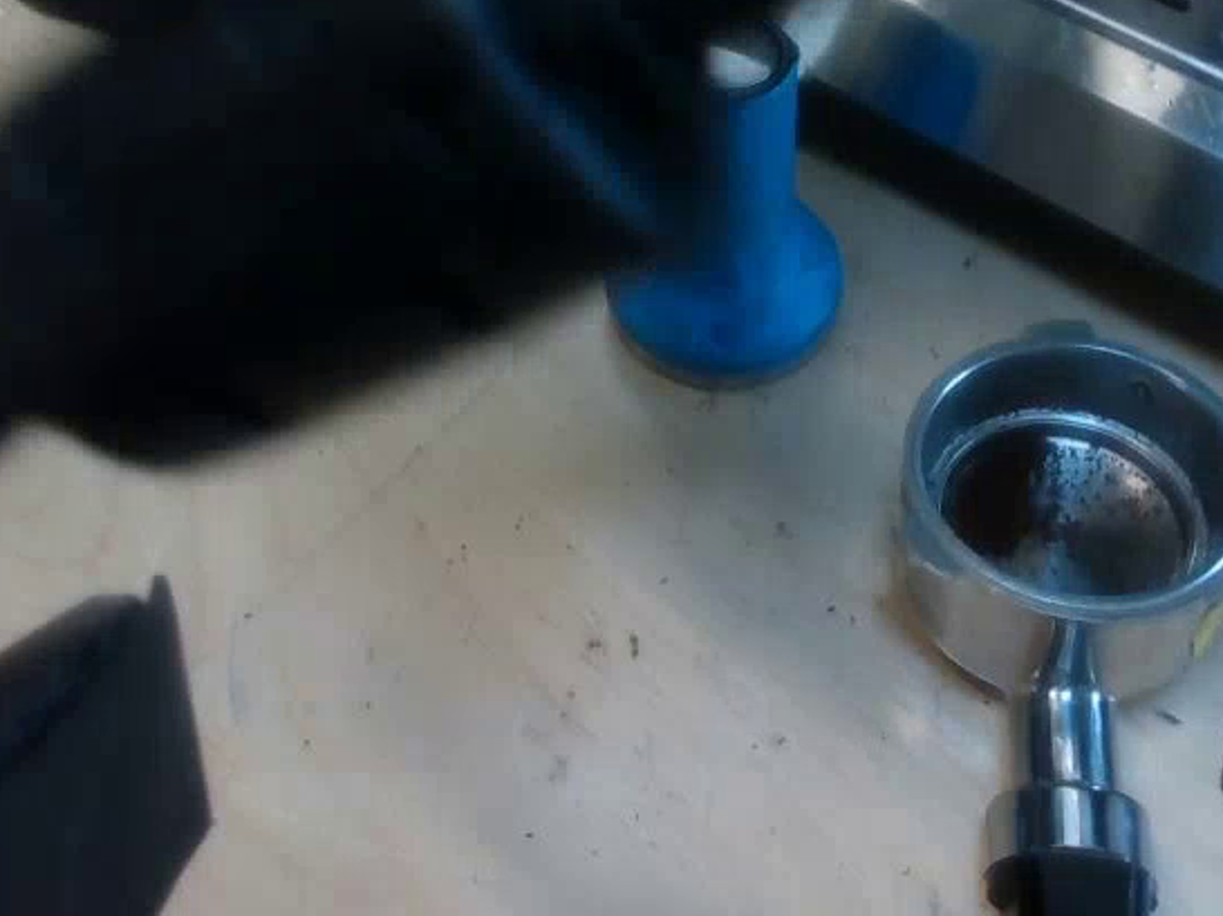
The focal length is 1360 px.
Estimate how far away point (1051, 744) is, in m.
0.223
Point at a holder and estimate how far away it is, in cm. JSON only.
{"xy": [1085, 513], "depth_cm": 24.7}
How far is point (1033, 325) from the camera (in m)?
0.296
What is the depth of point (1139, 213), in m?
0.272
